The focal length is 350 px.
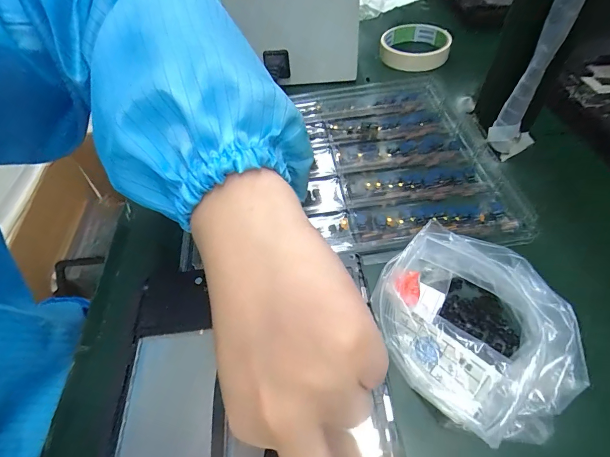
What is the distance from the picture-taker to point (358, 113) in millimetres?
367

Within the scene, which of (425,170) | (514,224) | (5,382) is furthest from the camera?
(425,170)

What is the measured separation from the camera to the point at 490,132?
0.323 metres

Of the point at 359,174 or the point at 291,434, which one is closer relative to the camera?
the point at 291,434

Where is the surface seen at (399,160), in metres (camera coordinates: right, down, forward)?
(0.088, -0.063, 0.327)

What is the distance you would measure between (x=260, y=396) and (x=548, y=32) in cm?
30.5

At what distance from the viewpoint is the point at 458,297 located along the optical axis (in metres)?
0.245

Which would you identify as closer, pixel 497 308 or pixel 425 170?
pixel 497 308

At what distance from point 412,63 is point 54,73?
381mm

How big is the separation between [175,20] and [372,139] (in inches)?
9.03

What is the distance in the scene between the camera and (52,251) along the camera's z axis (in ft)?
2.117

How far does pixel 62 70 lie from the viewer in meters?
0.199

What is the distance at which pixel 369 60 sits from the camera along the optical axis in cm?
48.4

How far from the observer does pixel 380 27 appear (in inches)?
21.23

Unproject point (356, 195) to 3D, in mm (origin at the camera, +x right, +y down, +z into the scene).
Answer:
(45, -29, 310)

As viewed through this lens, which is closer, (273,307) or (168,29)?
(273,307)

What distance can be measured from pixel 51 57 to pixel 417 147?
288 mm

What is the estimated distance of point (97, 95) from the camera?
6.34 inches

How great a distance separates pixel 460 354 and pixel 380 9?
1.808 ft

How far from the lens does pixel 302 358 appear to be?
0.117 meters

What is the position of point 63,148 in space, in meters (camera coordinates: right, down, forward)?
(-0.170, -0.056, 0.249)

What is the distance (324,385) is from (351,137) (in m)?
0.279

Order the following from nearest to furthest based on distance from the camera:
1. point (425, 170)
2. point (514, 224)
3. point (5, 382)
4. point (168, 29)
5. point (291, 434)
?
point (291, 434), point (168, 29), point (5, 382), point (514, 224), point (425, 170)
